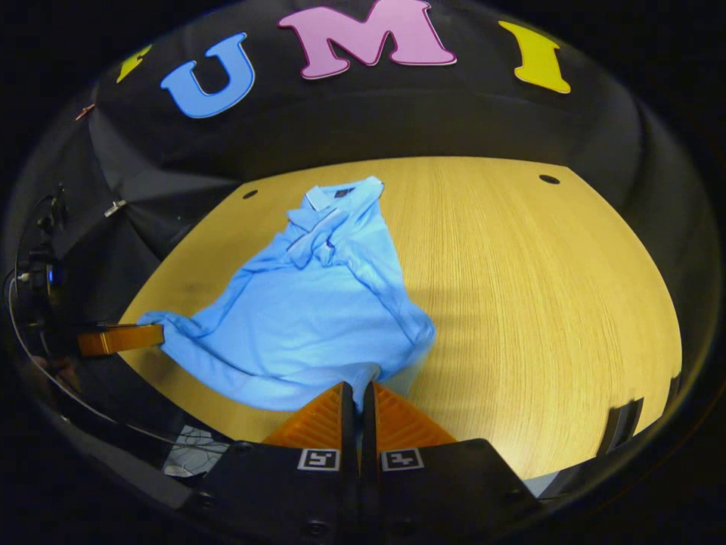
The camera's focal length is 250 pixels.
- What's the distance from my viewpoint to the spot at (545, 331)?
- I'd say 7.4 inches.
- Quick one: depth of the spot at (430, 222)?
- About 14.2 inches from the camera.
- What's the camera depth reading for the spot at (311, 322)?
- Around 10.3 inches.
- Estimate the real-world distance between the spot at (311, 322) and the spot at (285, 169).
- Roughly 25.5 inches.
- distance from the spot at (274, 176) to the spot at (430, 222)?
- roughly 24.3 inches
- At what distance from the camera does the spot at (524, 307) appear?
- The spot at (524, 307) sits about 8.5 inches away.
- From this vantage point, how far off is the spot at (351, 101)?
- 18.0 inches or so.
